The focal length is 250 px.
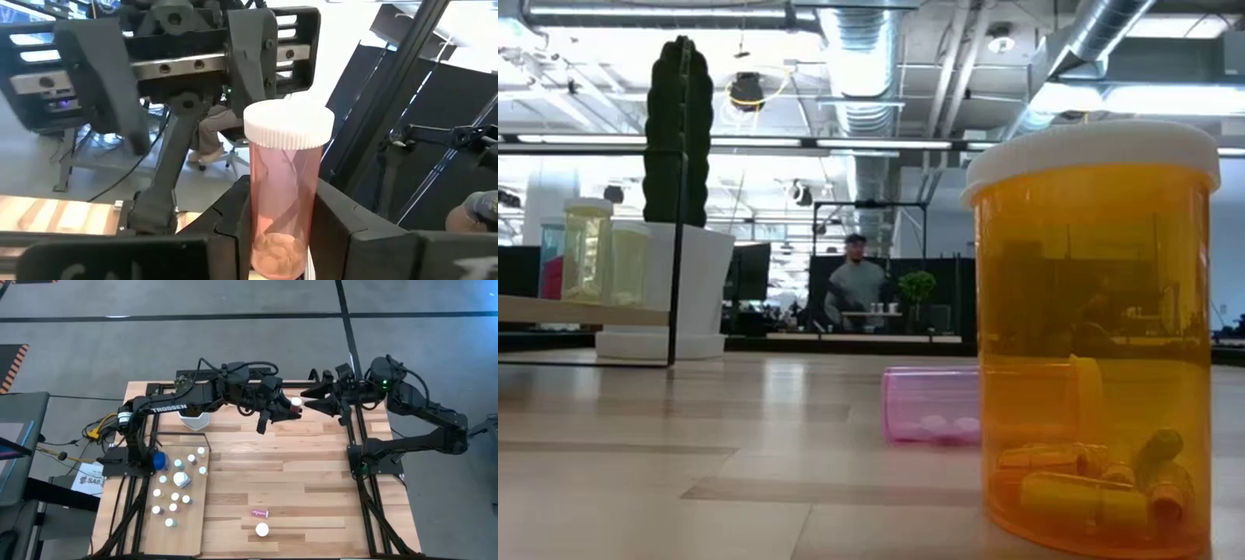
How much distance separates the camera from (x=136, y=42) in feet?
0.458

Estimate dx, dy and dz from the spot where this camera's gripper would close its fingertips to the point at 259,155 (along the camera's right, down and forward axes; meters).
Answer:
(-0.008, -0.015, -0.034)

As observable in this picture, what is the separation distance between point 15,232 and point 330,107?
2965 millimetres

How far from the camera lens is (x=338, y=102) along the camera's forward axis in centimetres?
292.9

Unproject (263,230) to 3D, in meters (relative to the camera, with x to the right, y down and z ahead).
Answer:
(0.004, 0.030, 0.086)

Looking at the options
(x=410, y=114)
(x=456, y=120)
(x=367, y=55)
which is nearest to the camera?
(x=456, y=120)

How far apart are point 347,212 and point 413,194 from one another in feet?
7.914

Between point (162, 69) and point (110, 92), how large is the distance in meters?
0.046

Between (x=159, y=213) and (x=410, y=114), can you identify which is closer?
(x=159, y=213)

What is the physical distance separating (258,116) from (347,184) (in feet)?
1.691

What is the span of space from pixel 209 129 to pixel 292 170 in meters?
2.080

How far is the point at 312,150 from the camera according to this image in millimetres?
73

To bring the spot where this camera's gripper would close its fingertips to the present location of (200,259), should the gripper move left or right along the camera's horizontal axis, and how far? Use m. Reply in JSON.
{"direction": "left", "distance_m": 0.018}

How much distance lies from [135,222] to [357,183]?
456 mm

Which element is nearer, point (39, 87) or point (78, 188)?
point (39, 87)

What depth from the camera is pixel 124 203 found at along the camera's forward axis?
2.035 ft

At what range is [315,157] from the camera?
2.97 inches

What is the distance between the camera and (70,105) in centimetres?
14.6

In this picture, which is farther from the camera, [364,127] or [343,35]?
[343,35]

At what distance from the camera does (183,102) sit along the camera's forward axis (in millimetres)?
178

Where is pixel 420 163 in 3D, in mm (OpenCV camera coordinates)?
(1392, 175, 2050)

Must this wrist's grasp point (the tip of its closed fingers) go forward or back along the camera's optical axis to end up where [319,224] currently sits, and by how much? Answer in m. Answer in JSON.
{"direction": "back", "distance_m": 0.030}

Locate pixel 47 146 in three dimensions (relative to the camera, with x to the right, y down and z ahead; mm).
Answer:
(-1637, 33, 2004)

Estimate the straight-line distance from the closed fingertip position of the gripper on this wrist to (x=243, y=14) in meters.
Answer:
0.090

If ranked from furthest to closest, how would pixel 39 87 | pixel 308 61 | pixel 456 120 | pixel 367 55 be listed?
pixel 367 55
pixel 456 120
pixel 308 61
pixel 39 87

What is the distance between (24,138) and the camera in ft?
6.546

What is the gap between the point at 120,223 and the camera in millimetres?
568
